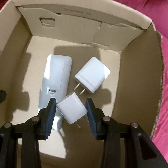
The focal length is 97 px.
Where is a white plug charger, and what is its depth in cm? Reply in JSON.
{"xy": [92, 74], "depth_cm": 15.2}
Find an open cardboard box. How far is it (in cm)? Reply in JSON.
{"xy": [140, 76], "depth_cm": 10.7}
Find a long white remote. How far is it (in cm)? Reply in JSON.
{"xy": [55, 76], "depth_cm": 16.2}
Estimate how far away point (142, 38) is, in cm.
10.8
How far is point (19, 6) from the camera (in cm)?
11.1
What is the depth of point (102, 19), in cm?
11.5
